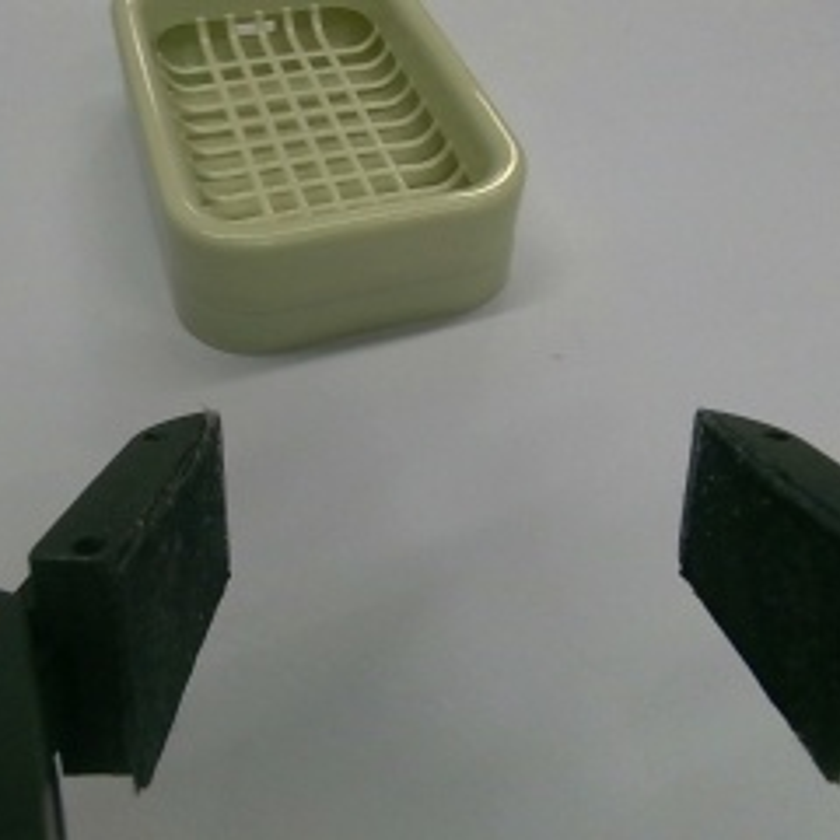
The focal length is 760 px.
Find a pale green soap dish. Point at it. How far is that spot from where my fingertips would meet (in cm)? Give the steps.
Where the fingertips would meet: pixel (443, 471), depth: about 11.4 cm
Pale green soap dish: pixel (334, 155), depth: about 19.8 cm
Ahead = object depth - fingertip depth = 19.8 - 11.4 = 8.4 cm
Right of the fingertips: about -2.1 cm
Down from the fingertips: about -7.7 cm
Distance = sqrt(ahead^2 + right^2 + down^2) = sqrt(8.4^2 + (-2.1)^2 + (-7.7)^2) = 11.6 cm
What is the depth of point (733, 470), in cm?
9.0
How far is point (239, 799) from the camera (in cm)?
12.7
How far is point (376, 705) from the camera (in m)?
0.14
